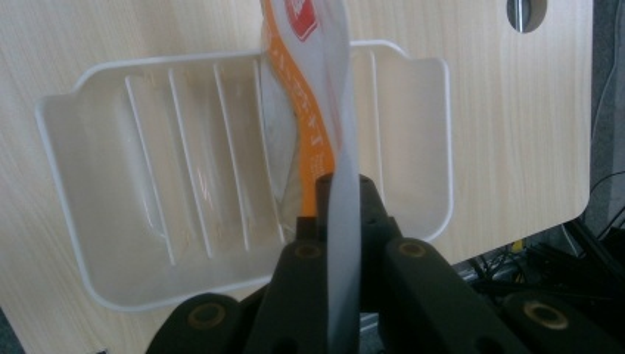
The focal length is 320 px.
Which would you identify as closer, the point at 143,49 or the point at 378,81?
the point at 143,49

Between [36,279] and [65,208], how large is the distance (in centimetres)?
14.2

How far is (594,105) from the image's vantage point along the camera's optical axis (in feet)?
3.50

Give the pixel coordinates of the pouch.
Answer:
[310,95]

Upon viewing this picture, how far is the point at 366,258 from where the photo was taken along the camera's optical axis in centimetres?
7.8

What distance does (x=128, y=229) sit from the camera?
0.861 feet

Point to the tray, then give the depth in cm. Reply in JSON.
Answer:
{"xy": [111, 183], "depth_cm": 25.3}

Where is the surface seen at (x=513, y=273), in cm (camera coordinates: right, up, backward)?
(62.5, -30.0, -98.5)

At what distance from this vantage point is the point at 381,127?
0.972 feet

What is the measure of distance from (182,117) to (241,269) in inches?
5.05

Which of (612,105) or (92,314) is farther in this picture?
(612,105)

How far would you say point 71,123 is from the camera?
0.18 meters

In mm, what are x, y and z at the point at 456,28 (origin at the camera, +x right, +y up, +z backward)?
(137, 140, -302)

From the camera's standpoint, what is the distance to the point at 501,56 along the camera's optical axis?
32.1 centimetres

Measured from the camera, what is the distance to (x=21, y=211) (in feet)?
0.79

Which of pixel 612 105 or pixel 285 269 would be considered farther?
pixel 612 105

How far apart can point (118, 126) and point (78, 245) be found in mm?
109

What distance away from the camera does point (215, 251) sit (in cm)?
28.1

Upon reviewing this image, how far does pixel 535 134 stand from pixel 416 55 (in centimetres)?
17.4
